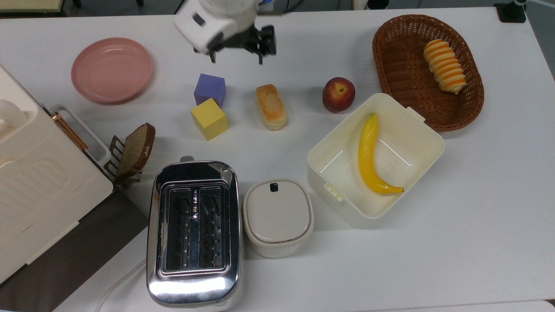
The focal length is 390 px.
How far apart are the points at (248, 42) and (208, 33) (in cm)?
13.6
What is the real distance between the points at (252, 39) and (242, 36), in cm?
5.2
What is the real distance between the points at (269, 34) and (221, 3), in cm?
15.4
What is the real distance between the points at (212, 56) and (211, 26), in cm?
18.2
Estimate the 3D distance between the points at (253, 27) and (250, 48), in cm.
6.2
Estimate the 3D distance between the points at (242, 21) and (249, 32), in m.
0.060
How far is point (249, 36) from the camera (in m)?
0.639
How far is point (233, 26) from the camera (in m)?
0.569
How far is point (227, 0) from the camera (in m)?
0.520
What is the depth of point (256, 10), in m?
0.586
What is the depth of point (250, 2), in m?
0.546
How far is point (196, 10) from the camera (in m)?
0.559
